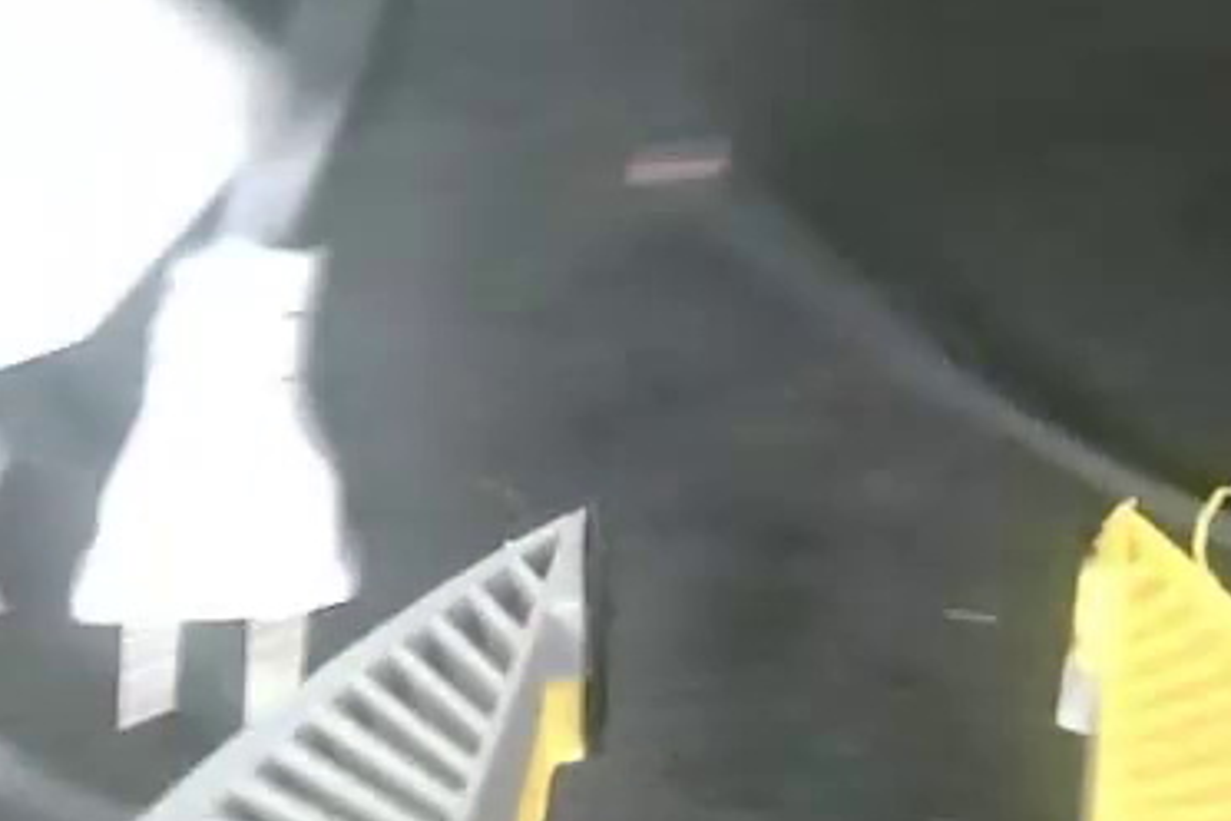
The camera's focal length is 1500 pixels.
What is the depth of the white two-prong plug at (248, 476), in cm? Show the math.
Actual size ≈ 2.4 cm
Edge pixels: (103, 485), (331, 472)
Size in the image = √((331 − 103)² + (485 − 472)²) = 228 px
Distance = focal length × actual size / size in the image = 1500 × 2.4 / 228 = 15.8 cm
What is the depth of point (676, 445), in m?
0.163
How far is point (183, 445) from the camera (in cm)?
15.6
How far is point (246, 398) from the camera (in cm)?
15.7
